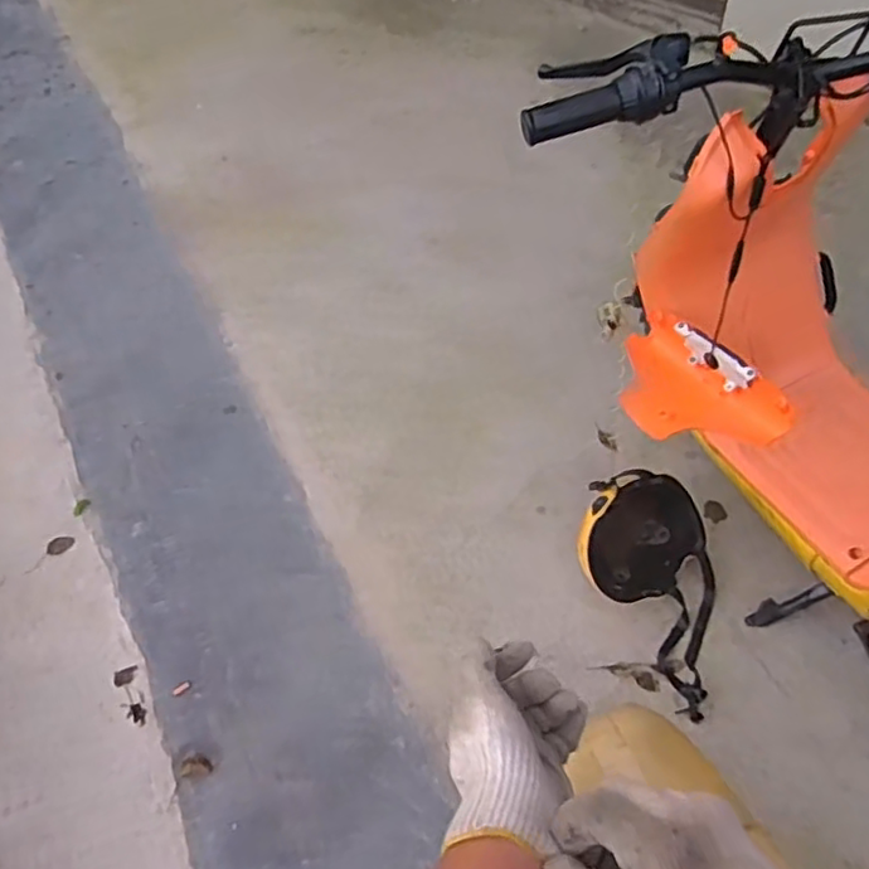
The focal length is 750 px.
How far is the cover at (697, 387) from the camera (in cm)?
117.1
